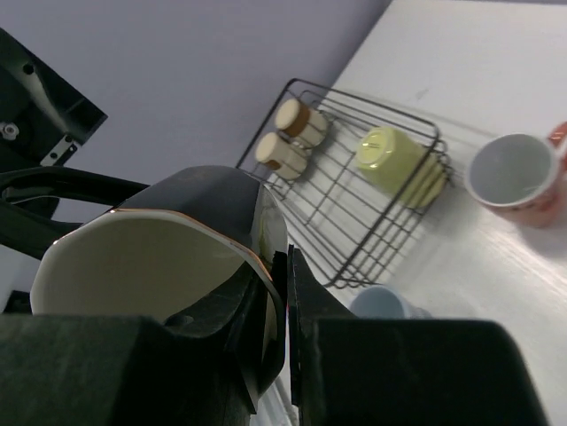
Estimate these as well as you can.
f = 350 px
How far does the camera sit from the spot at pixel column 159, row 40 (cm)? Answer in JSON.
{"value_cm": 65.2}
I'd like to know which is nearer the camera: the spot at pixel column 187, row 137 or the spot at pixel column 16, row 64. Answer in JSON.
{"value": "spot at pixel column 16, row 64"}
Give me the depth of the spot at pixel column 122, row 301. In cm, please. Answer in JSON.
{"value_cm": 14.1}
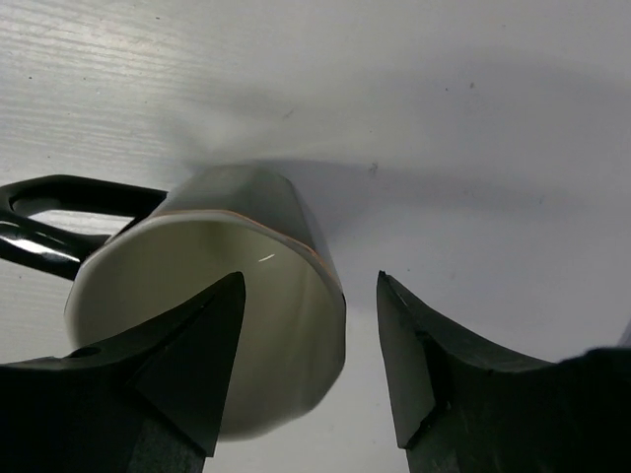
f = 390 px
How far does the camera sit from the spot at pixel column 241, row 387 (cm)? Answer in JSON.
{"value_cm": 13.9}
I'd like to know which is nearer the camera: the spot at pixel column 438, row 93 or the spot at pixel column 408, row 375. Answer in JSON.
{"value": "spot at pixel column 408, row 375"}
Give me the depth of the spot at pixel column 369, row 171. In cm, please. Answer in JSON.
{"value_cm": 21.8}
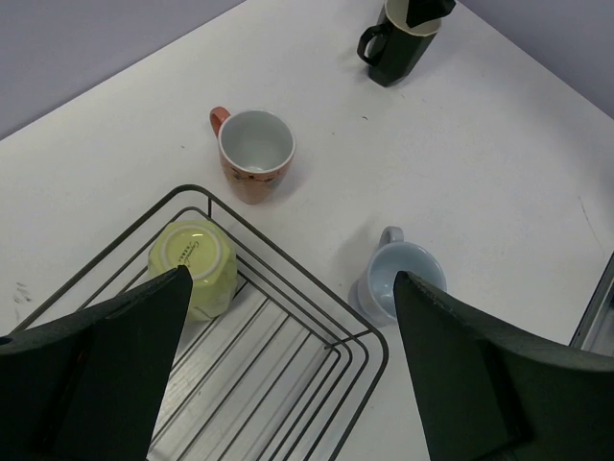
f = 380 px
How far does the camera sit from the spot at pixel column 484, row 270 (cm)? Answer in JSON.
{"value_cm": 51.1}
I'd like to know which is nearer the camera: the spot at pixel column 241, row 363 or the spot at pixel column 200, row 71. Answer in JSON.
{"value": "spot at pixel column 241, row 363"}
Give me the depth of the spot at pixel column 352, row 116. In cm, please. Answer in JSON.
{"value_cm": 56.3}
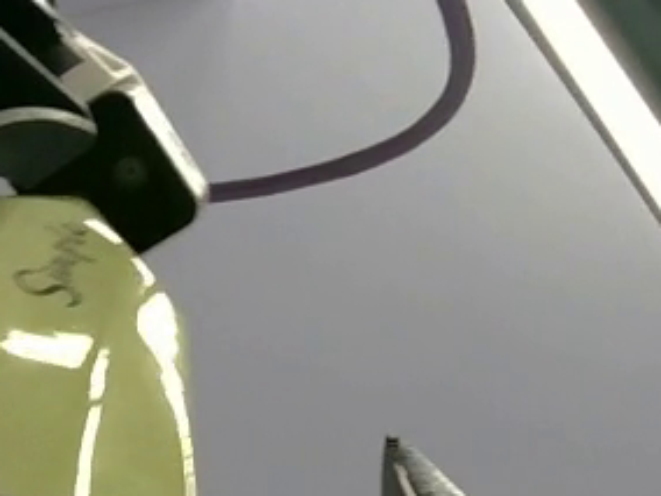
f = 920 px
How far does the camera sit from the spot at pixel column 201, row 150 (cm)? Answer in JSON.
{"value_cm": 92.3}
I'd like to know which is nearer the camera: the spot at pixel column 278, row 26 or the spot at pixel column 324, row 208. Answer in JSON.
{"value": "spot at pixel column 324, row 208"}
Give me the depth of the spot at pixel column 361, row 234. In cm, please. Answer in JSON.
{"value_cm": 87.6}
